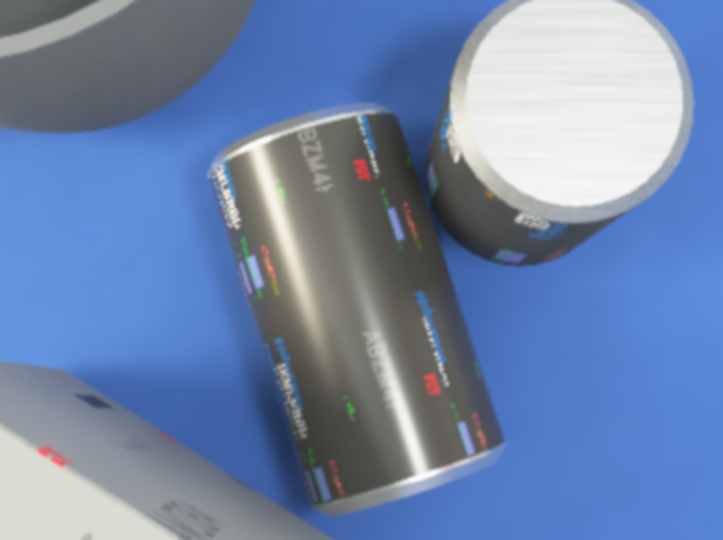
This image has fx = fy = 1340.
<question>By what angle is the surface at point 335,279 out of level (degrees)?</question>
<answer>around 7°</answer>
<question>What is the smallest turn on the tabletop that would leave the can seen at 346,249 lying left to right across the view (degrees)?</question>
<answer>around 72°</answer>
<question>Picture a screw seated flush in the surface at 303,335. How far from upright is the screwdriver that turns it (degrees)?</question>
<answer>around 35°</answer>
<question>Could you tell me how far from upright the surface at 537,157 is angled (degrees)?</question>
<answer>around 90°</answer>
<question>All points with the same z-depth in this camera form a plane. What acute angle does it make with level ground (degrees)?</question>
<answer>around 6°</answer>
